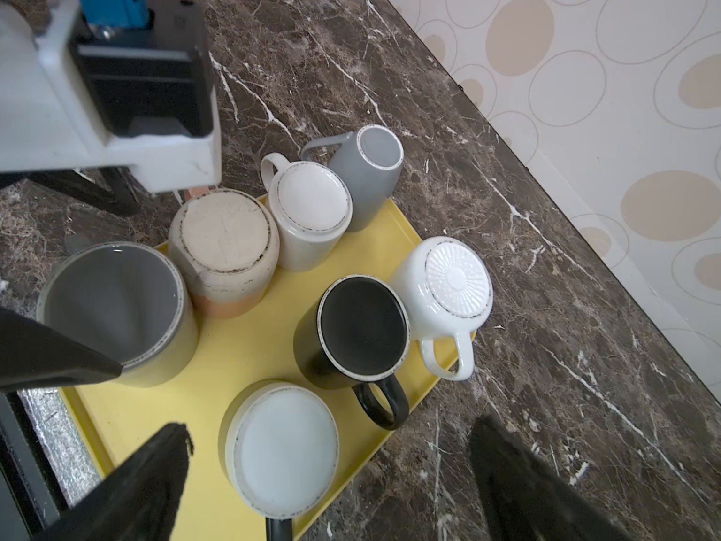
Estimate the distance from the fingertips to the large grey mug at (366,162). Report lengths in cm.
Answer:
25.6
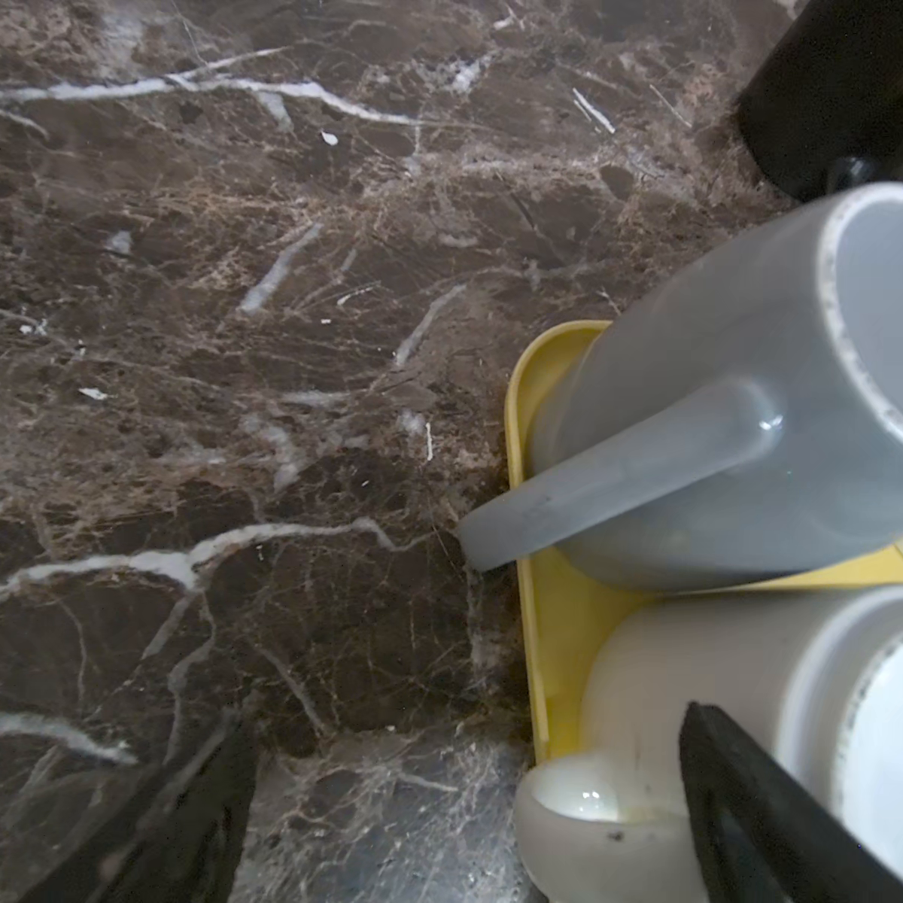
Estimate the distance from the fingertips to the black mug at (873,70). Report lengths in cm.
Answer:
26.5
